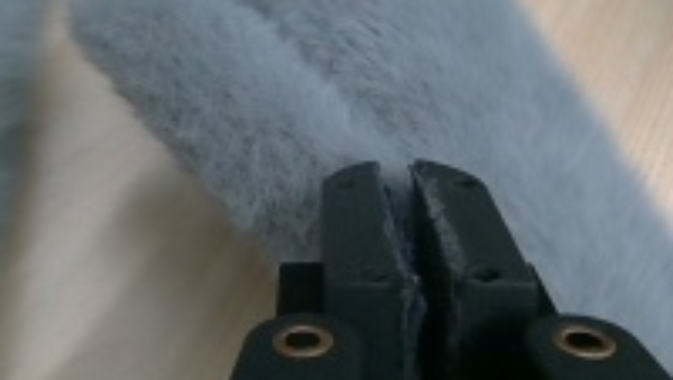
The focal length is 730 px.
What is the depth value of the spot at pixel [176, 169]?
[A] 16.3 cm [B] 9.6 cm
A
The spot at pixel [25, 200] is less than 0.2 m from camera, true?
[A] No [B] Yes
B
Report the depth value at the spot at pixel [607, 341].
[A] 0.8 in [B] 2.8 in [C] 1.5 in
B
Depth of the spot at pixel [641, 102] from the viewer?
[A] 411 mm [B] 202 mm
B
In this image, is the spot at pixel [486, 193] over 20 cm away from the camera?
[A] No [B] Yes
A
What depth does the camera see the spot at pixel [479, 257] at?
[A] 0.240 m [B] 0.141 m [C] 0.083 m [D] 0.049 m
C
